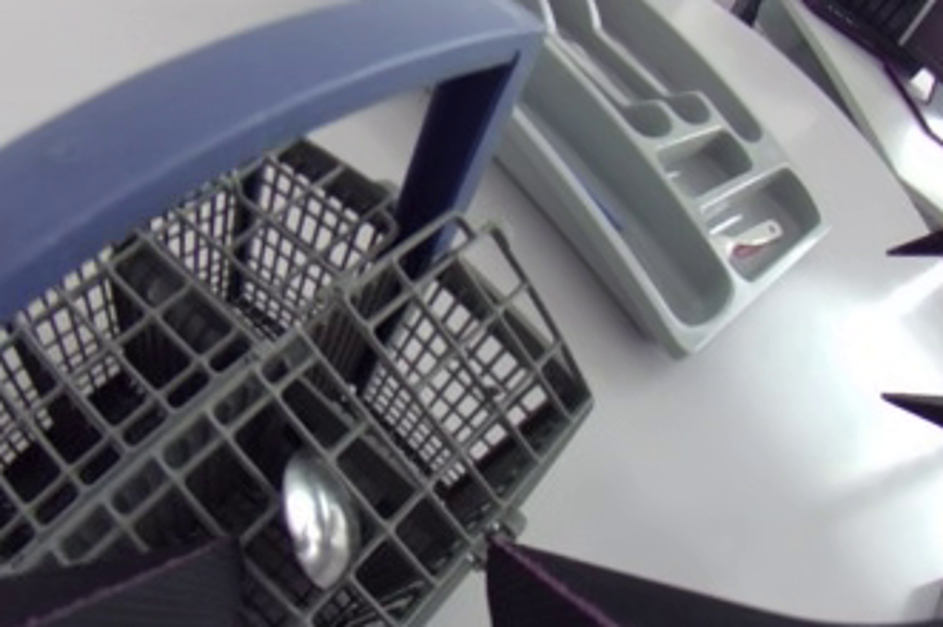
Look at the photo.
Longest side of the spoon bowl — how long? 3.1 centimetres
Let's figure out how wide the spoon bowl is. 1.7 centimetres
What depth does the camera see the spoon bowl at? 14.0 centimetres
